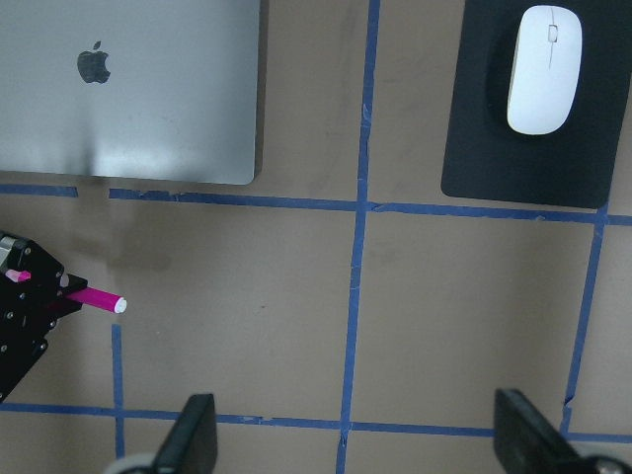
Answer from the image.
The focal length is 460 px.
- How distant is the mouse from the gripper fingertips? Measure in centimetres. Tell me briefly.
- That's about 37.9cm.
